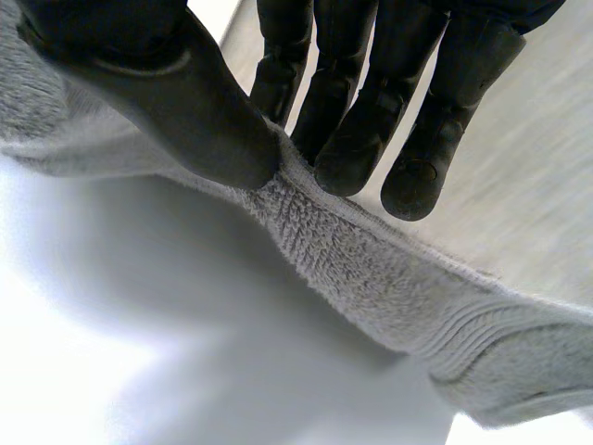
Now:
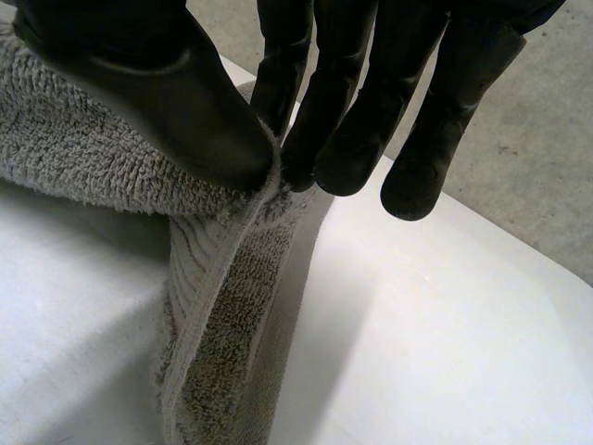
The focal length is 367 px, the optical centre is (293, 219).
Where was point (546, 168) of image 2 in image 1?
out of view
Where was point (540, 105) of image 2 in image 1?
out of view
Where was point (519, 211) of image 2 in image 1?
out of view
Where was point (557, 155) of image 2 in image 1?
out of view
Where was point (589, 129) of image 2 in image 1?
out of view
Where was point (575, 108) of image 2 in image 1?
out of view
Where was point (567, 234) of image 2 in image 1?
out of view
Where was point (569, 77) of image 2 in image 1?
out of view
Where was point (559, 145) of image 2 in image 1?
out of view
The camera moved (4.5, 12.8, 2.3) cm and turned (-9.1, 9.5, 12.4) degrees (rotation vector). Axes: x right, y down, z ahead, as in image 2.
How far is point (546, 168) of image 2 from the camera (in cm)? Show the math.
Same point in image 1: out of view, so can't triangulate
Estimated depth ≈ 55.5 cm
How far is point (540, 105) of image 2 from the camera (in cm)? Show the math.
Same point in image 1: out of view, so can't triangulate
Estimated depth ≈ 53.5 cm
